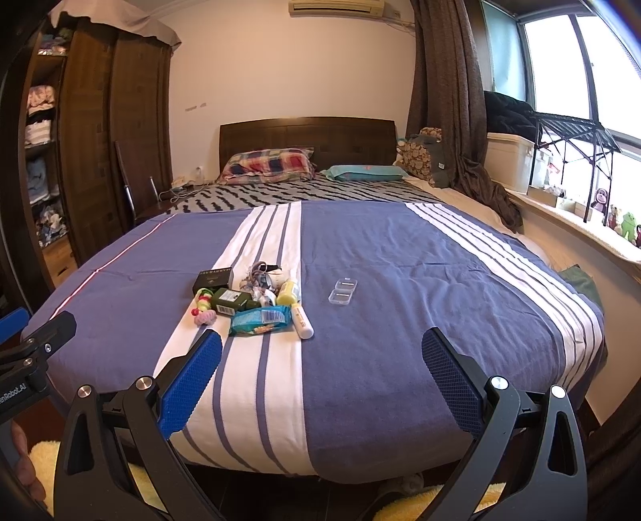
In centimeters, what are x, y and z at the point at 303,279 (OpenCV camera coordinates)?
(-2.9, 3.0, 45.6)

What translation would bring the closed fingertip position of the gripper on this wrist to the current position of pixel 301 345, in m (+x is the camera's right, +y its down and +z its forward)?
(-0.023, 0.068, 0.172)

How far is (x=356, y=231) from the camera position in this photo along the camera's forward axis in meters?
0.694

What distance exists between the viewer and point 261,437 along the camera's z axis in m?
0.220

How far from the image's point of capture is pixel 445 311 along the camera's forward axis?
1.164ft

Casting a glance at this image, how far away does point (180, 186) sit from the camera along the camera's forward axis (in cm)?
185.4

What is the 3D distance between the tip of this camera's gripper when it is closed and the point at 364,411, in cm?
16.7

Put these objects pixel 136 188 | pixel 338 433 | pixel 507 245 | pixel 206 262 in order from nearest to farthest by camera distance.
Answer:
pixel 338 433 → pixel 206 262 → pixel 507 245 → pixel 136 188

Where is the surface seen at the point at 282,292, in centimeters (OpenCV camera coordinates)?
(-5.5, 4.4, 36.8)

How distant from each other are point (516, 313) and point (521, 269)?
225mm

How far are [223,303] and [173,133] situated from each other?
2.220m

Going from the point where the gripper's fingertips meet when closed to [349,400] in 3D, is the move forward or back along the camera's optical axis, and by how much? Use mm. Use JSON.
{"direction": "forward", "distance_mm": 108}

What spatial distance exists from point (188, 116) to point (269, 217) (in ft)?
5.702

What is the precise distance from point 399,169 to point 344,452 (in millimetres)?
1720

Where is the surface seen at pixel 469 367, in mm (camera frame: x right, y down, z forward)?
(55, 38, 72)

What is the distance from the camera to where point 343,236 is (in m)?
0.648

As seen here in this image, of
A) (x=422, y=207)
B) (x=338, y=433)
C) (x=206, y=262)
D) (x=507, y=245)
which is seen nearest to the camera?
(x=338, y=433)

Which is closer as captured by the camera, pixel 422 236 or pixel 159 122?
pixel 422 236

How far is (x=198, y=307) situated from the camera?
35.3 centimetres

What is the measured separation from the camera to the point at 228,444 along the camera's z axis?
220 millimetres

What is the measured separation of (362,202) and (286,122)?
4.030 feet

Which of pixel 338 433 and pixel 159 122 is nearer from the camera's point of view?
pixel 338 433

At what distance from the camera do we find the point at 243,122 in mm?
1727

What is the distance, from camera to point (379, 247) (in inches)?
23.27

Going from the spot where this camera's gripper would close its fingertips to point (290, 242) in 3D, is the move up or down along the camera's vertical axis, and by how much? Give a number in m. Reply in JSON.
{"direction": "up", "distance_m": 0.090}

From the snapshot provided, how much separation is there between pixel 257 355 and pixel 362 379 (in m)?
0.131
